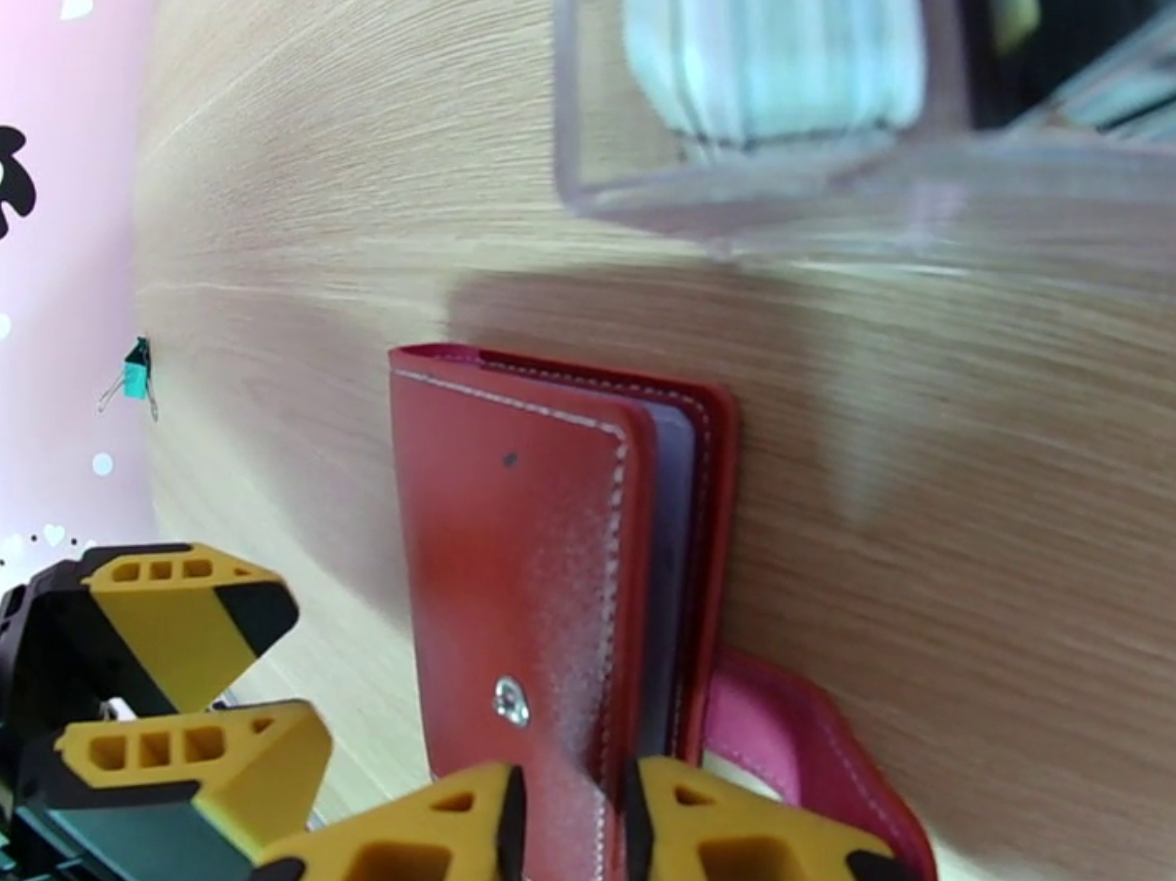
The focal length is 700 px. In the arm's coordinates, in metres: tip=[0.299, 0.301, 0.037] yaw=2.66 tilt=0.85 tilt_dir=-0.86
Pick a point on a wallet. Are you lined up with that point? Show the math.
Wallet: at (510, 550)
Spot straight below the gripper: (604, 773)
Error right in the picture: about -0.023 m
Error up in the picture: about 0.029 m
Picture right, in the arm's axes = (cos(yaw), sin(yaw)) = (cos(2.66), sin(2.66)) = (-0.886, 0.463)
Picture up, in the arm's axes = (-sin(yaw), cos(yaw)) = (-0.463, -0.886)
Move = error right * picture right + error up * picture up = -0.023 * (-0.886, 0.463) + 0.029 * (-0.463, -0.886) = (0.007, -0.036) m
Goal = tip + move = (0.299, 0.301) + (0.007, -0.036) = (0.306, 0.265) m
Distance to move = sqrt(0.007^2 + (-0.036)^2) = 0.037 m
Lined up (within 0.02 m)? 0.037 >= 0.02, so no
